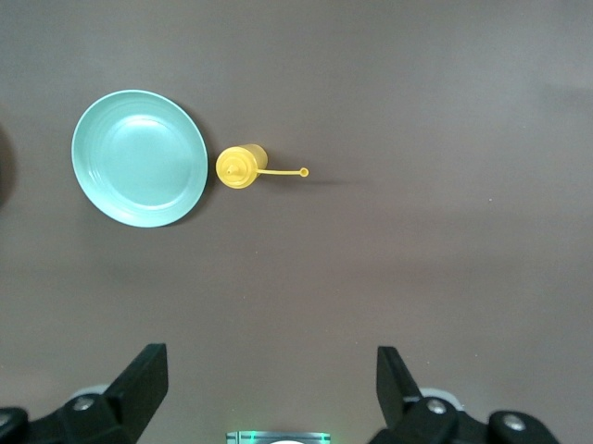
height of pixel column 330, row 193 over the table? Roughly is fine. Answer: 0mm
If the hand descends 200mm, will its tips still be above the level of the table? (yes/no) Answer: Yes
